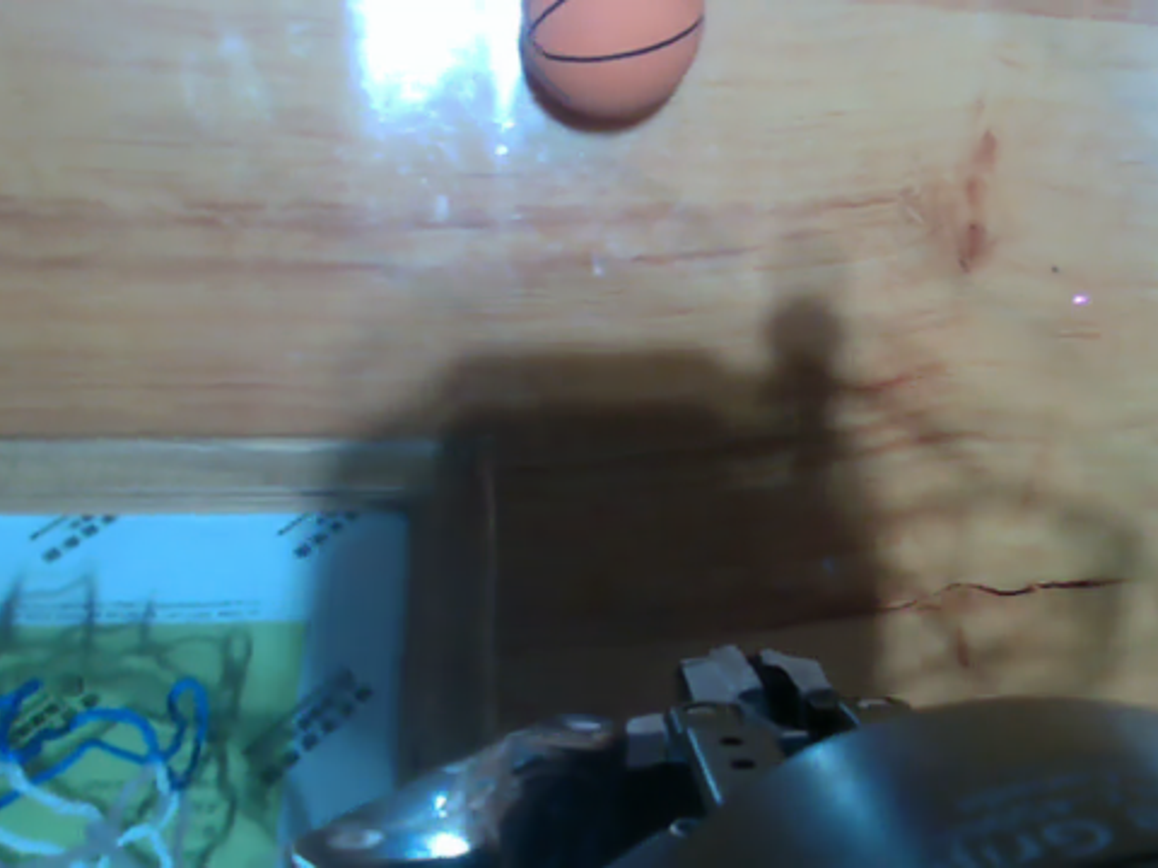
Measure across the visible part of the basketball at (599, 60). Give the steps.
Real span ~ 5.3 cm
Opposite edges: (524, 60), (693, 60)
Span in the image = 693 - 524 = 169 px
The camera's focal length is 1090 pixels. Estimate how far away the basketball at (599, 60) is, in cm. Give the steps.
Distance from the camera = focal length * real span / span in the image = 1090 * 5.3 / 169 = 34.2 cm
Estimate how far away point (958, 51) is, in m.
0.394
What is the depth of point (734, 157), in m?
0.398
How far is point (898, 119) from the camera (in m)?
0.398
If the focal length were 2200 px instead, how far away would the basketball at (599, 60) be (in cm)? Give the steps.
Distance from the camera = focal length * real span / span in the image = 2200 * 5.3 / 169 = 69.0 cm
